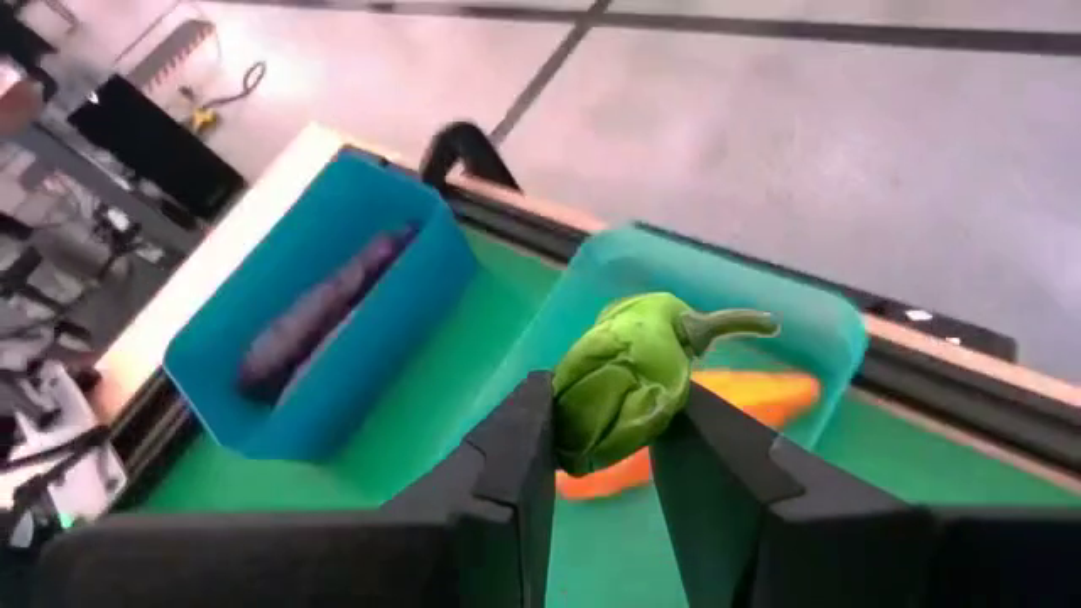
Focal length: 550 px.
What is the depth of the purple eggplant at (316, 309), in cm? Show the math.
True size ≈ 14.1 cm
Edge pixels: (244, 394), (382, 233)
Size in the image = sqrt((382 - 244)^2 + (394 - 233)^2) = 212 px
Distance = focal length * true size / size in the image = 550 * 14.1 / 212 = 36.6 cm
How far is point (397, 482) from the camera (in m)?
0.329
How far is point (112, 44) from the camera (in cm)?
323.3
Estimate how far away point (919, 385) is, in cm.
23.3
